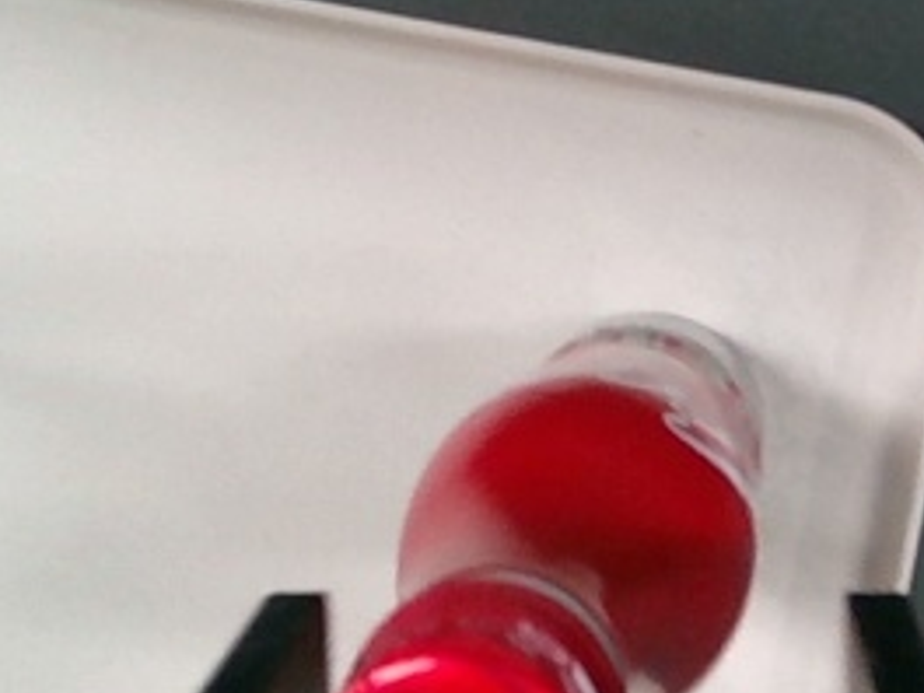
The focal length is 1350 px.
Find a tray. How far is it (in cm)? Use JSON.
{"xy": [1, 313], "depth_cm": 31.4}
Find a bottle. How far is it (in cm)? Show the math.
Position in the image: (579, 523)
Edges: (401, 541), (689, 685)
Span in pixels = √((689 − 401)² + (685 − 541)²) = 322 px
Physical span ≈ 4.4 cm
Depth = focal length × physical span ÷ span in pixels = 1350 × 4.4 ÷ 322 = 18.4 cm
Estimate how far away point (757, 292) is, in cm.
30.3
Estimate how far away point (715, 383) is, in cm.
25.4
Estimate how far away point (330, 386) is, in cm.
30.9
